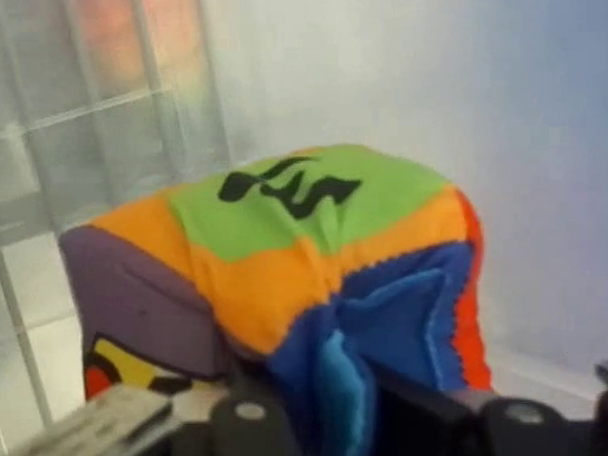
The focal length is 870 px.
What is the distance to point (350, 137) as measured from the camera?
0.293 m

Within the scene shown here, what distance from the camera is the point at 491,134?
12.18 inches

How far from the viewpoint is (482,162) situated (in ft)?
1.023

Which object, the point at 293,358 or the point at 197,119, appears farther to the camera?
the point at 197,119

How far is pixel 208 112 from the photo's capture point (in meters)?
0.269

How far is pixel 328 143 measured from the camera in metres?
0.289

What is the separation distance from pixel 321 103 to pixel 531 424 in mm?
171

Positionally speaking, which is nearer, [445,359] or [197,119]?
[445,359]

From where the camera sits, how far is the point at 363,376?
144 millimetres

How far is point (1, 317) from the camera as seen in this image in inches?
10.01

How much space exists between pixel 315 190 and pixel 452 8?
146 millimetres

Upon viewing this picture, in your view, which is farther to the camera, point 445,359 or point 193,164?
point 193,164

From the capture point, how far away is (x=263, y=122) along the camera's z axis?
277mm

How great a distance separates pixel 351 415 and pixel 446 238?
0.039 meters

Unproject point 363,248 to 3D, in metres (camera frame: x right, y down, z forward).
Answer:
(0.010, 0.004, 0.158)

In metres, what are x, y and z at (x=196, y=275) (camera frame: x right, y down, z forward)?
(-0.019, 0.009, 0.155)

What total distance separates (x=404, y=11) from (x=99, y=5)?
3.86 inches
